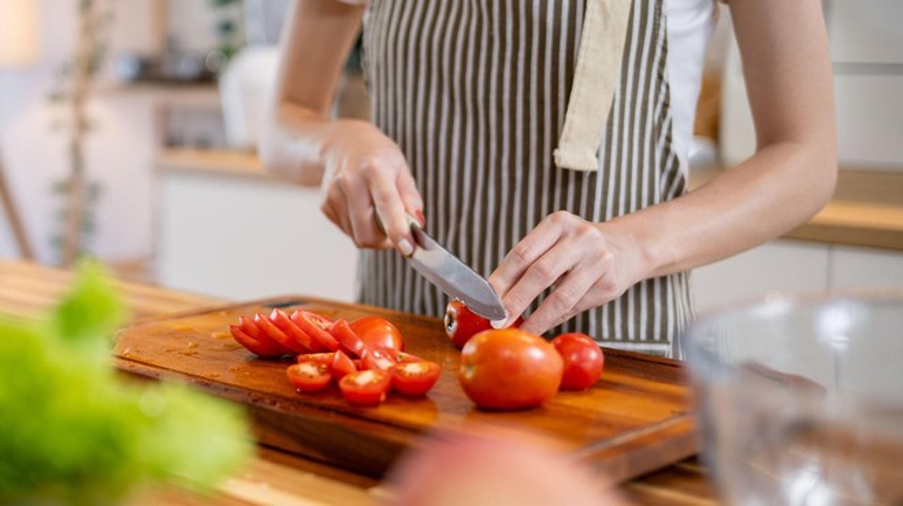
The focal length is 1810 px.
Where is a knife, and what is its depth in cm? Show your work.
Pixel: (453, 275)
Endpoints: (408, 222), (504, 320)
Apparent size = √((504 - 408)² + (320 - 222)²) = 137 px
Physical size ≈ 10.1 cm
Depth = focal length × physical size / apparent size = 1810 × 10.1 / 137 = 133.4 cm
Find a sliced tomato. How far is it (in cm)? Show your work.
Pixel: (277, 334)
Endpoints: (255, 316), (305, 352)
Apparent size = √((305 - 255)² + (352 - 316)²) = 62 px
Physical size ≈ 4.4 cm
Depth = focal length × physical size / apparent size = 1810 × 4.4 / 62 = 128.5 cm
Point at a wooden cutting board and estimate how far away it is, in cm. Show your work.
Pixel: (381, 432)
Endpoints: (114, 358), (692, 428)
Apparent size = √((692 - 114)² + (428 - 358)²) = 582 px
Physical size ≈ 37.4 cm
Depth = focal length × physical size / apparent size = 1810 × 37.4 / 582 = 116.3 cm
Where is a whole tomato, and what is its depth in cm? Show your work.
Pixel: (509, 369)
Endpoints: (459, 369), (561, 371)
Apparent size = √((561 - 459)² + (371 - 369)²) = 102 px
Physical size ≈ 6.5 cm
Depth = focal length × physical size / apparent size = 1810 × 6.5 / 102 = 115.3 cm
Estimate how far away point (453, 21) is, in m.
1.49
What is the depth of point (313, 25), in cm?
164.7
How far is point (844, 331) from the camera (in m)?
1.00
